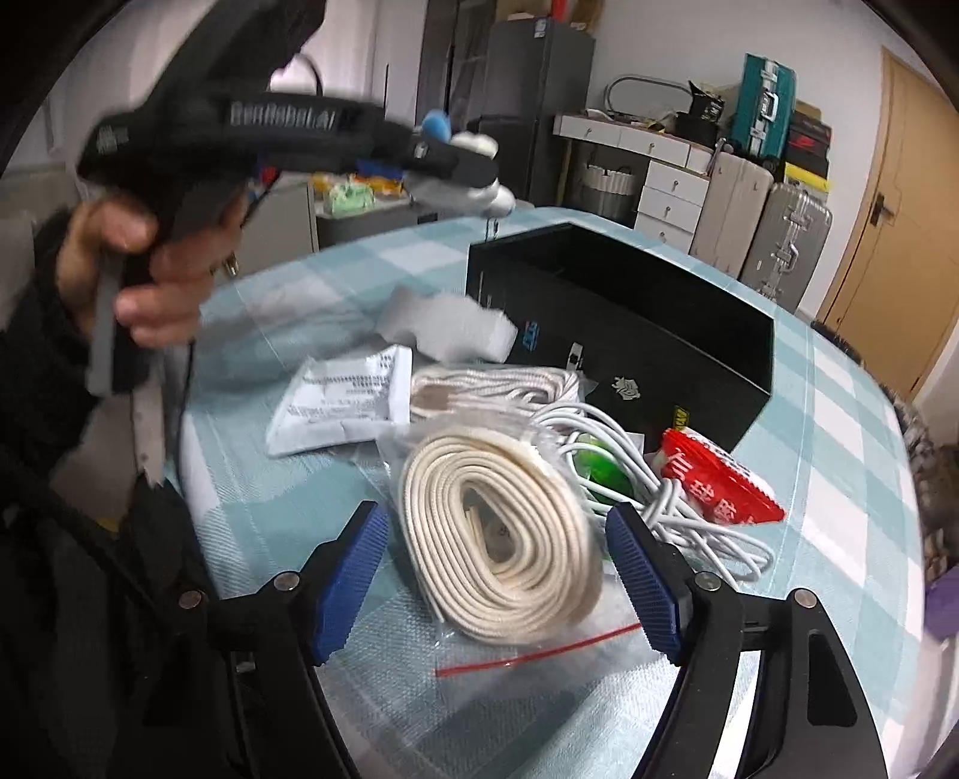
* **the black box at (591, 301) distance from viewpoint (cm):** 16.3
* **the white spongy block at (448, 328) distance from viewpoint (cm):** 19.4
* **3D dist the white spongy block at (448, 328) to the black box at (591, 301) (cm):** 7.7
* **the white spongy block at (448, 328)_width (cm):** 3.7
